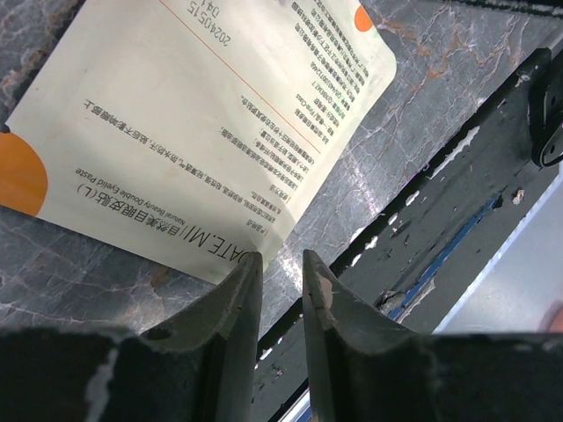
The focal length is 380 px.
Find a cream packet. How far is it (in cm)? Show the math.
Location: (185, 132)
Edges: (68, 29), (315, 192)
Size in pixels = √((315 - 68)² + (192 - 29)²) = 296 px
True size ≈ 9.8 cm
Distance = focal length × true size / size in pixels = 380 × 9.8 / 296 = 12.6 cm
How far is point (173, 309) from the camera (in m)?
0.138
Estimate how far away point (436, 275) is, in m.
0.239
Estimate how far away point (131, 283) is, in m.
0.125
